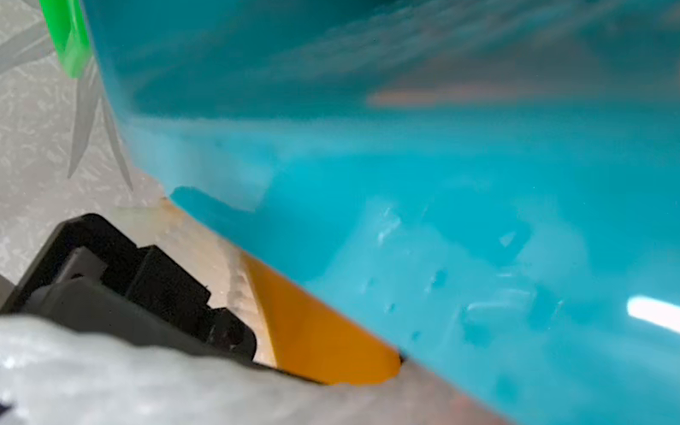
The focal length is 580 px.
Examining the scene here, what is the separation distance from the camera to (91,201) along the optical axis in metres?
0.760

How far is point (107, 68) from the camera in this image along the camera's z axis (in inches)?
6.27

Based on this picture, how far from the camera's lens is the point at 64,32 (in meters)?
0.473

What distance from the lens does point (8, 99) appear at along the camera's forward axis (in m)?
0.717

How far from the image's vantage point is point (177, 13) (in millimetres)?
161

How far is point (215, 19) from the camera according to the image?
16.2 centimetres

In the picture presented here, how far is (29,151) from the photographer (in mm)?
730
